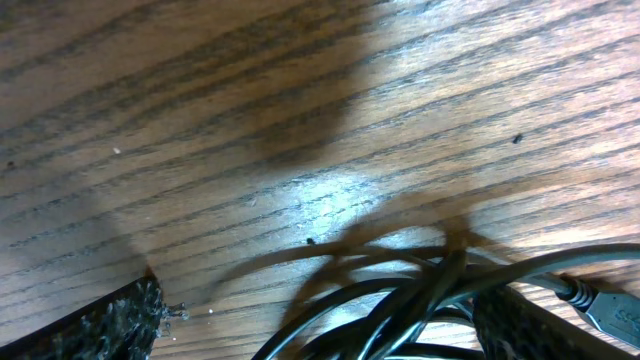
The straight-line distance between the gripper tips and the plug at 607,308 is 10 centimeters.
